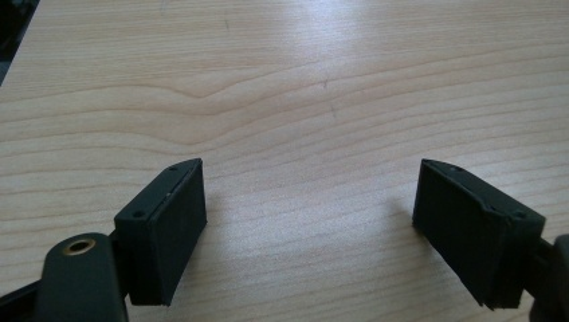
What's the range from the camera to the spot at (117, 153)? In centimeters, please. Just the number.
11.7

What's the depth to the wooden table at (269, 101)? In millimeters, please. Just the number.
130

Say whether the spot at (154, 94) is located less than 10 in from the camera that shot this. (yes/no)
yes

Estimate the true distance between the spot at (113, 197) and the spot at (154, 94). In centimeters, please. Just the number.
5.0

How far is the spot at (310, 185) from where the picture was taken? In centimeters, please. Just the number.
11.0

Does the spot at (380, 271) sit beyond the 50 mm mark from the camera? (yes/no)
yes

